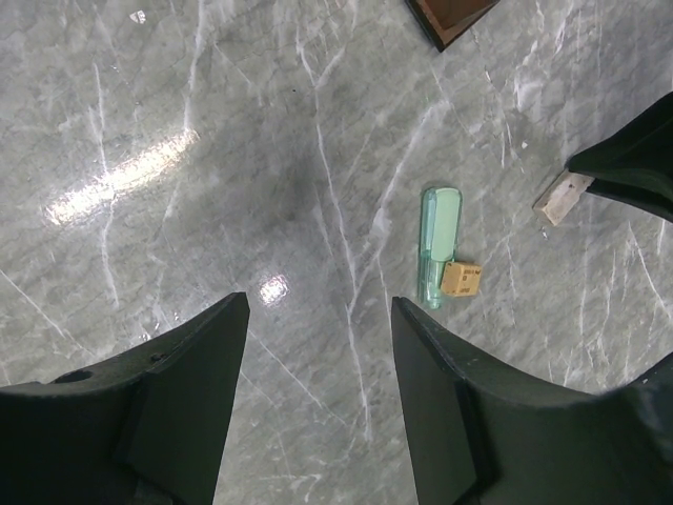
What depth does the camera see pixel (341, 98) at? About 25.3 cm.
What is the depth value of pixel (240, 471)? Pixel (240, 471) sits about 28.8 cm away.
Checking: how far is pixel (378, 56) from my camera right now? It's 25.3 cm away.
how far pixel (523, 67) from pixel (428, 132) 8.4 cm
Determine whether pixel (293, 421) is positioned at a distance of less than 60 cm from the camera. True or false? true
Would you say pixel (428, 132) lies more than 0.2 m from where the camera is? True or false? true
